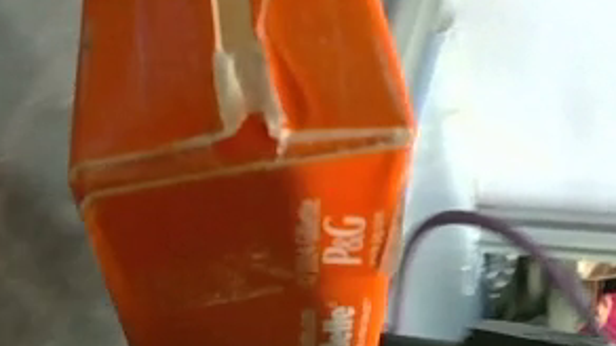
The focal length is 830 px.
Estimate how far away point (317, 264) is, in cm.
7.0
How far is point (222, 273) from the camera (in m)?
0.069
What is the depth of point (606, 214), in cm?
70.2
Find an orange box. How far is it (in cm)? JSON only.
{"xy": [239, 342], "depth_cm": 7.8}
